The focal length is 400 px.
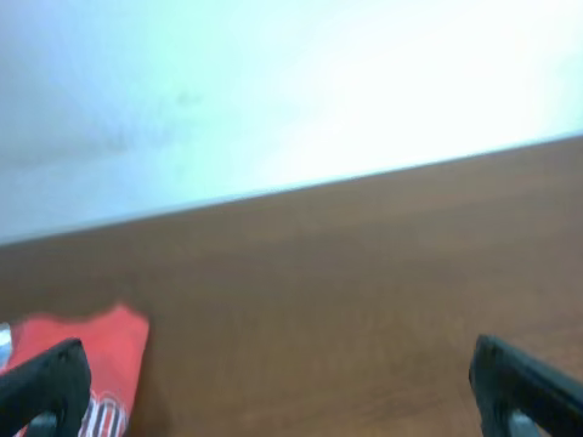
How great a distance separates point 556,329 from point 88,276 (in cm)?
51.8

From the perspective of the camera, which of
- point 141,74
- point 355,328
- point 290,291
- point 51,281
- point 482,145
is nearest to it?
point 355,328

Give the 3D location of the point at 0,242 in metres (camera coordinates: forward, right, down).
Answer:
(0.620, -0.469, 0.038)

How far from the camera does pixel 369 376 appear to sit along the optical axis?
0.322m

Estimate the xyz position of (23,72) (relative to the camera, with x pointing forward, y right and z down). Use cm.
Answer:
(52.0, -36.2, -19.8)

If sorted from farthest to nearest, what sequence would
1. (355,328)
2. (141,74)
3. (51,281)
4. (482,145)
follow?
1. (482,145)
2. (141,74)
3. (51,281)
4. (355,328)

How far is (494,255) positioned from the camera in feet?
1.443

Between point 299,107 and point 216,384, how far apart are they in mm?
417

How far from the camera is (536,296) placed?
0.377 m

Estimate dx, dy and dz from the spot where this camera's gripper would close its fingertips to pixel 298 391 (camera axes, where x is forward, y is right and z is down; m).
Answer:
(0.223, 0.008, 0.106)

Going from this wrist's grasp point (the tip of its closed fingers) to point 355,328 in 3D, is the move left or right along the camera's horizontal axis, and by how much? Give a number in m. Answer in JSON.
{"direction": "right", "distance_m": 0.063}

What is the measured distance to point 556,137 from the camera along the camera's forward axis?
70.0cm

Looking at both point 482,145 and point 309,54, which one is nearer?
point 309,54

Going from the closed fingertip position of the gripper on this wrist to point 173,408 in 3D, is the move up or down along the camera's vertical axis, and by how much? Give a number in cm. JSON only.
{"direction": "down", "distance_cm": 12.1}

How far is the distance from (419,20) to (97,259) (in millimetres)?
571

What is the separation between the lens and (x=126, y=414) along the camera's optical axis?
11.36 inches

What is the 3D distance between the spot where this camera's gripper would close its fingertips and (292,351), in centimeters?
27.4

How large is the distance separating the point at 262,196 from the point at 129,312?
1.023 feet

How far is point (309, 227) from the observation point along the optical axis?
54.2 centimetres

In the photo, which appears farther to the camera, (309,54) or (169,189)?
(169,189)

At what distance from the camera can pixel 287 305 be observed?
0.410m

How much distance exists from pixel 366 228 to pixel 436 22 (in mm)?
327

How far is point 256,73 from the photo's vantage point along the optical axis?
570 mm

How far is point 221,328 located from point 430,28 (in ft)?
1.681

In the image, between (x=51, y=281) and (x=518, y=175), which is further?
(x=518, y=175)

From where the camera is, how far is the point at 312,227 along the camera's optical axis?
0.541 metres

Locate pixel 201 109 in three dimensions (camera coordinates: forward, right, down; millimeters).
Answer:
(579, -134, -160)
